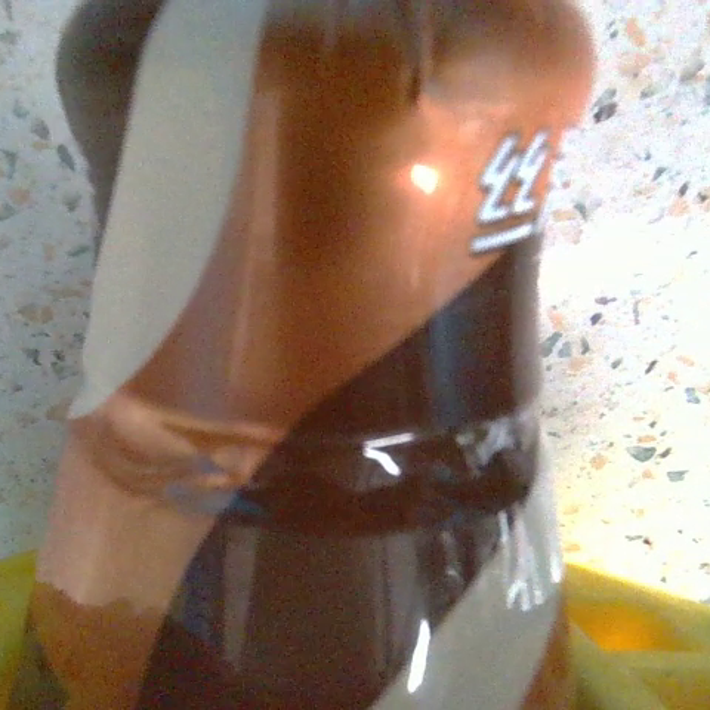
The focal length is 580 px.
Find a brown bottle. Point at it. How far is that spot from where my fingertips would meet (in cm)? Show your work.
Where the fingertips would meet: at (279, 565), depth: about 9.3 cm
Brown bottle: at (303, 514), depth: about 6.3 cm
Forward = object depth - fingertip depth = 6.3 - 9.3 = -3.0 cm
Right of the fingertips: about 0.2 cm
Down from the fingertips: about -1.7 cm
Straight-line distance = sqrt(forward^2 + right^2 + down^2) = sqrt((-3.0)^2 + 0.2^2 + (-1.7)^2) = 3.5 cm
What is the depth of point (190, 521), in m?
0.063
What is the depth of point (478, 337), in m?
0.074
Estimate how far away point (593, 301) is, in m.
0.075
